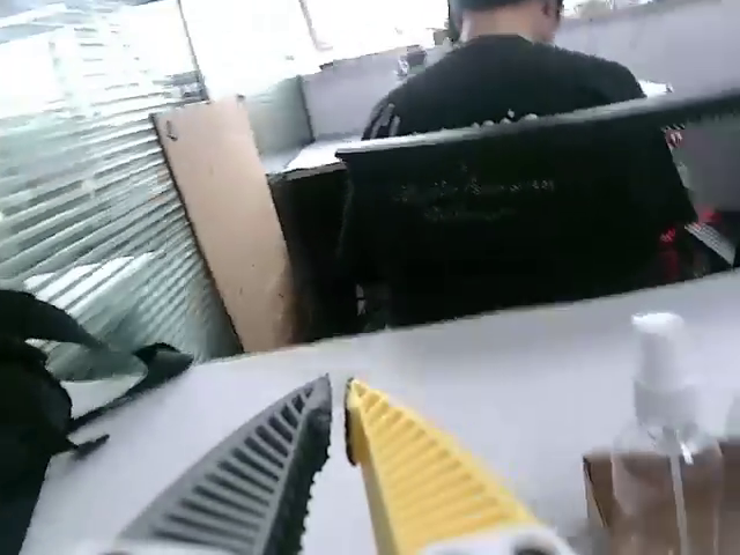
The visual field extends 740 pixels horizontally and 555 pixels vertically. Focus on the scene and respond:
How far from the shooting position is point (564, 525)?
273 millimetres

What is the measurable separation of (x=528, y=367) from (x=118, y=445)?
1.157 feet

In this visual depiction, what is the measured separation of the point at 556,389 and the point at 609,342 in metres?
0.061

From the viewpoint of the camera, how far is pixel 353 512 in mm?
319

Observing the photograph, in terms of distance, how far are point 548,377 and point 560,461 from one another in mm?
77

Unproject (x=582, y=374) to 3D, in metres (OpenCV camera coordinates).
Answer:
(0.147, 0.067, 0.367)

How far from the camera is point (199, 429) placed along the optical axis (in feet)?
1.439

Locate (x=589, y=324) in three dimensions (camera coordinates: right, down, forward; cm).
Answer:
(17.0, 3.6, 40.9)

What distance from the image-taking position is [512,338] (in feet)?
1.390

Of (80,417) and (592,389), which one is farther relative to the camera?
(80,417)

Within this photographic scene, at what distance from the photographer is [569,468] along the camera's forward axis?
0.302 metres

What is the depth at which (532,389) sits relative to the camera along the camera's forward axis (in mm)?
367

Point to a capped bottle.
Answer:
(659, 399)

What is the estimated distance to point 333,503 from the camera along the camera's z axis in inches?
12.96

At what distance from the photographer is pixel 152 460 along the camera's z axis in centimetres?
42.4

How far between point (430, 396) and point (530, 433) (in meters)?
0.081
